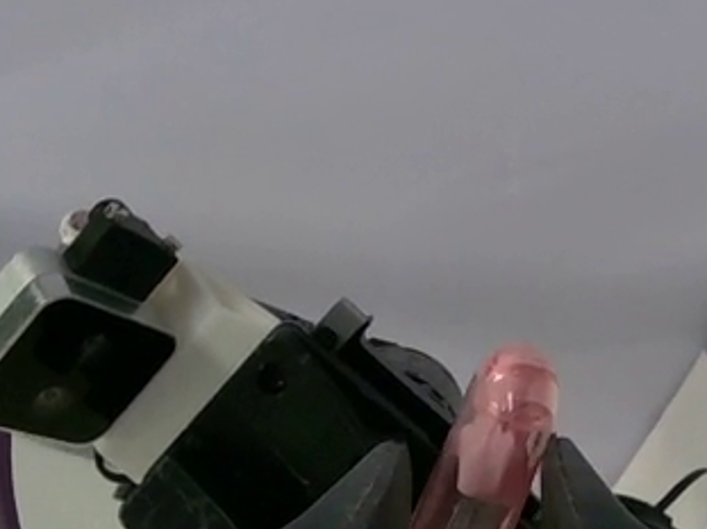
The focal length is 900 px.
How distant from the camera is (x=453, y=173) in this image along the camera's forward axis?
0.71 meters

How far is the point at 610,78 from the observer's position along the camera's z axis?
0.66 metres

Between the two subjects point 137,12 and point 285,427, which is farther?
point 137,12

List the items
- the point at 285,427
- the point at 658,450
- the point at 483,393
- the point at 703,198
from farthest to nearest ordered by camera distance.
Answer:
the point at 658,450 > the point at 703,198 > the point at 285,427 > the point at 483,393

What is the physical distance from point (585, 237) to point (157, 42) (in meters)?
0.35

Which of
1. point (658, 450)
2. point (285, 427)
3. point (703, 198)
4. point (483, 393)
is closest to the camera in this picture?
point (483, 393)

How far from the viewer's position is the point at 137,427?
9.84 inches

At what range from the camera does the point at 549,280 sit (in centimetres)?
73.3

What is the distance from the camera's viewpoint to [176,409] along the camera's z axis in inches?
9.71

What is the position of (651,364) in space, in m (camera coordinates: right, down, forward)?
(0.257, 0.085, 0.747)

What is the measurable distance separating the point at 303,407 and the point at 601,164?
1.711ft

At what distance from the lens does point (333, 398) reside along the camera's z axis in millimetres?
219

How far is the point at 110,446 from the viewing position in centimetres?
25.2

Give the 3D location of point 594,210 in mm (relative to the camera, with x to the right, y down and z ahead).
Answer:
(192, -44, 703)

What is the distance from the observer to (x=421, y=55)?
683 millimetres

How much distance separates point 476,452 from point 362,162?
578 millimetres

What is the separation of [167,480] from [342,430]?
4.7cm

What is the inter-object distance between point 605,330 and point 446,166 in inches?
7.64

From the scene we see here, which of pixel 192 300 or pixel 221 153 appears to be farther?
pixel 221 153

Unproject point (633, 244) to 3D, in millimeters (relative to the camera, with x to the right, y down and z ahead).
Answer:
(225, -18, 707)

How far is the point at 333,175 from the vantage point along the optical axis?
0.72 metres

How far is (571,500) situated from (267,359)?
0.13m
